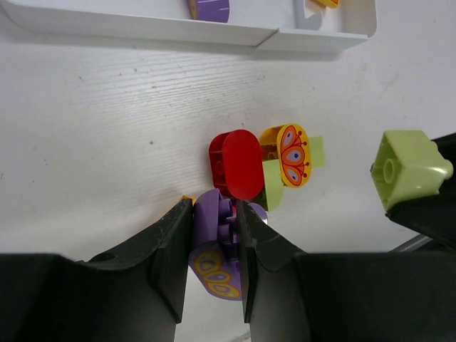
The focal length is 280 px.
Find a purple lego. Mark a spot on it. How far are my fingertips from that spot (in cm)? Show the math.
Where the fingertips would meet: pixel (218, 205), depth ≈ 14.9 cm
Purple lego: pixel (203, 10), depth ≈ 23.6 cm
Forward = object depth - fingertip depth = 23.6 - 14.9 = 8.7 cm
Right of the fingertips ≈ -1.7 cm
Down from the fingertips ≈ -15.7 cm
Distance = sqrt(forward^2 + right^2 + down^2) = sqrt(8.7^2 + (-1.7)^2 + (-15.7)^2) = 18.0 cm
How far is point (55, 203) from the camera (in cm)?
21.3
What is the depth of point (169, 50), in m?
0.246
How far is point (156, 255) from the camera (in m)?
0.077
